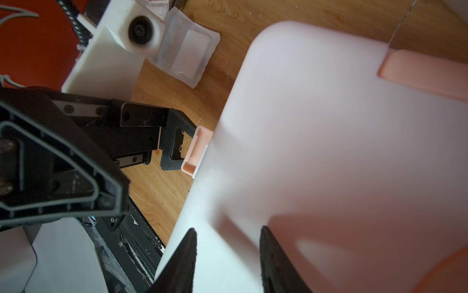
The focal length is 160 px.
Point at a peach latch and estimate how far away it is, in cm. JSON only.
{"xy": [196, 149], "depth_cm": 14.7}
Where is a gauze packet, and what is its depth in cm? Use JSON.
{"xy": [188, 54], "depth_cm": 30.1}
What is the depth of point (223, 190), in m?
0.107
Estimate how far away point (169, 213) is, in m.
0.310
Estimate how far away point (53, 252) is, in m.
0.443
